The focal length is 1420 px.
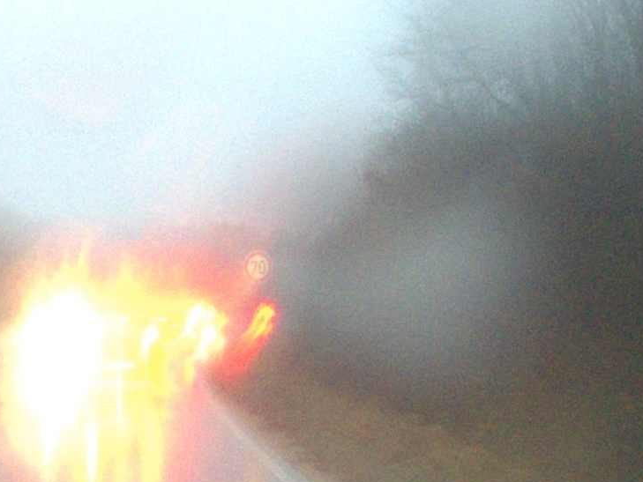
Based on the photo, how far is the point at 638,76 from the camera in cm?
1978

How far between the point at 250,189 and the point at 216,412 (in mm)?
5167

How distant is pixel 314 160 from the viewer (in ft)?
112

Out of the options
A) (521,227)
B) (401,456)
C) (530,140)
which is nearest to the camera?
(401,456)

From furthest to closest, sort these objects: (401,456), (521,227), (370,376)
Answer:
(370,376) → (521,227) → (401,456)

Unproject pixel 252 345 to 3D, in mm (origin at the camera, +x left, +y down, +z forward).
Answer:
(1648, 2395, 34248)

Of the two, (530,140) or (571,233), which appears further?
(530,140)

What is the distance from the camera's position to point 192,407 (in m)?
34.0

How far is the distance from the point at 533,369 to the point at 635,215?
2818 mm

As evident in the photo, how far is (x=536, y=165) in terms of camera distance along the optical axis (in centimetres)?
2969

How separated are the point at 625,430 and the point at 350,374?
14.7 m

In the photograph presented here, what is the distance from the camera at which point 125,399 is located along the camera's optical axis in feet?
84.6

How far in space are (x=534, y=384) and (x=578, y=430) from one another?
1.38 m

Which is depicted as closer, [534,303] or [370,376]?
[534,303]

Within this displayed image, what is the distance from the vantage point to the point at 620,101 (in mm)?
19564

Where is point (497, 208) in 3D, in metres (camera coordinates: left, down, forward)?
(-3.95, -0.69, 33.25)

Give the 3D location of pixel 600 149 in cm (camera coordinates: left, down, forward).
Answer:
(-529, -167, 2849)

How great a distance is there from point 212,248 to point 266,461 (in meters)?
5.06

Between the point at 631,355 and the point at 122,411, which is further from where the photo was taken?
the point at 122,411

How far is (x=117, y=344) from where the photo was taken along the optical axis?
84.7 ft

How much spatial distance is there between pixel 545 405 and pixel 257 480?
13.8 m

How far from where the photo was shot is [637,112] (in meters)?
19.8

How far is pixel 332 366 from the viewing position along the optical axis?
1629 inches
